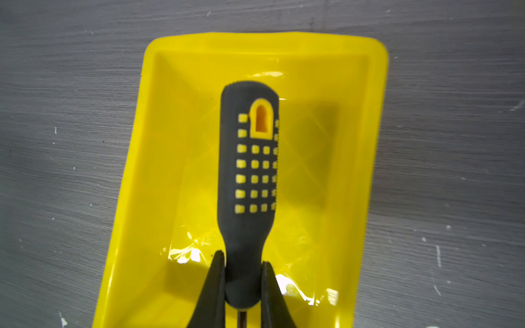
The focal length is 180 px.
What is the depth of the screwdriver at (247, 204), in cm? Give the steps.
Physical size ≈ 2.4 cm
Edge pixels: (217, 203), (275, 205)
Size in the image = √((275 − 217)² + (205 − 203)²) = 58 px
Distance from the camera = focal length × physical size / size in the image = 180 × 2.4 / 58 = 7.4 cm
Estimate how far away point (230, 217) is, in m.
0.07
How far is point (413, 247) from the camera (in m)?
0.16
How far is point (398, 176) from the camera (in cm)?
16.5
